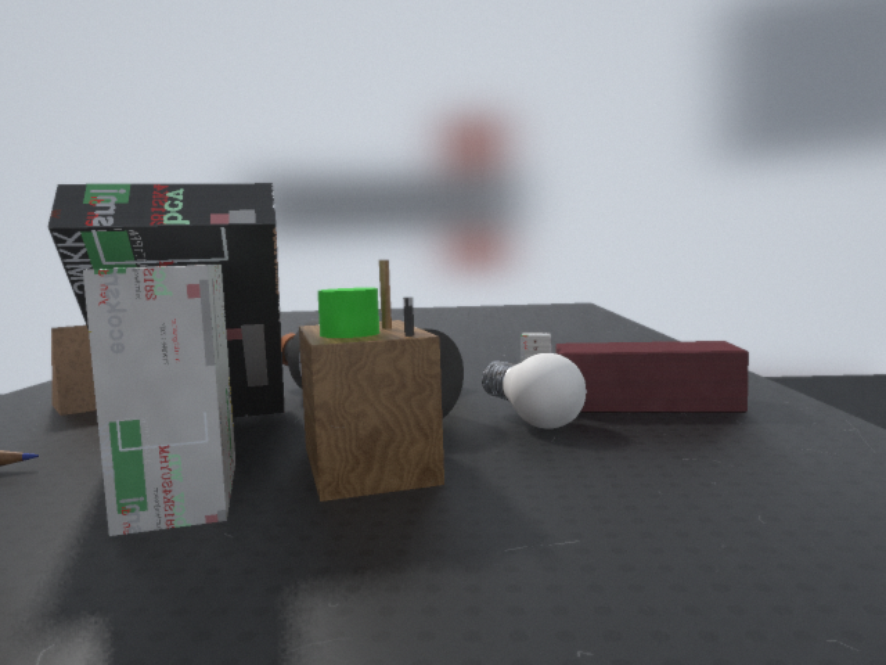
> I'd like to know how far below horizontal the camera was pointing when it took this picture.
About 7 deg
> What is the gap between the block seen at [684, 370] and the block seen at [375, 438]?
About 12 centimeters
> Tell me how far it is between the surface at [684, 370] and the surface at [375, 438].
About 24 centimeters
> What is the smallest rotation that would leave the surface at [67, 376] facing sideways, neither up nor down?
About 0 deg
